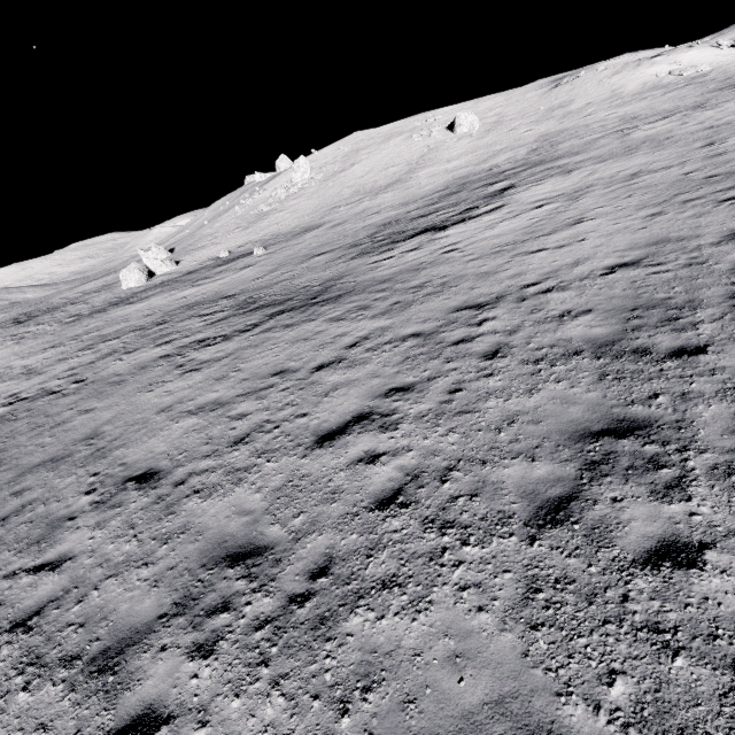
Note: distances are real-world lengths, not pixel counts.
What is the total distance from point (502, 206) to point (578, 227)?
7.41 meters

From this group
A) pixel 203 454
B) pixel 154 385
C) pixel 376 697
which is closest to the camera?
pixel 376 697

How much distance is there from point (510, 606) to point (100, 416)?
12.9m

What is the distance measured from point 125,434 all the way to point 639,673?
11393 millimetres

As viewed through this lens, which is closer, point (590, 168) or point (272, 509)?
point (272, 509)

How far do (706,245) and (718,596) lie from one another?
9748 mm

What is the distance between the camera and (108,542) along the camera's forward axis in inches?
258

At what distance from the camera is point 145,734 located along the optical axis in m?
3.79

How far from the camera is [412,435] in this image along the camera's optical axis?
6559 millimetres

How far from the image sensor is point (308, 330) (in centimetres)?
1281

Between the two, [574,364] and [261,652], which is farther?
[574,364]

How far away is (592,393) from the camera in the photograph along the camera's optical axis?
6.13 metres

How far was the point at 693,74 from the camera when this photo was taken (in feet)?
125

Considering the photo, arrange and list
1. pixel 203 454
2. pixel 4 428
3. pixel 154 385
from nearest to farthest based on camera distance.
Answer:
pixel 203 454
pixel 154 385
pixel 4 428

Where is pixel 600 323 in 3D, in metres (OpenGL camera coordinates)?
(4.97, 0.95, -7.86)

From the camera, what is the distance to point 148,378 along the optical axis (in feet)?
44.4

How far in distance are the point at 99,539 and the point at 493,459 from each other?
23.3ft

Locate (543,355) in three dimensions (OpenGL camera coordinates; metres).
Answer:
(3.58, 0.24, -7.46)

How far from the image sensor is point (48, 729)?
412 cm

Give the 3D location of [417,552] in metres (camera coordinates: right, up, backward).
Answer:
(0.63, -2.33, -4.62)

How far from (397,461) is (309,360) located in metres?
5.34

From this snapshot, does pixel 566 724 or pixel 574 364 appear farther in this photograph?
pixel 574 364

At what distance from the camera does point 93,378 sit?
1570 centimetres
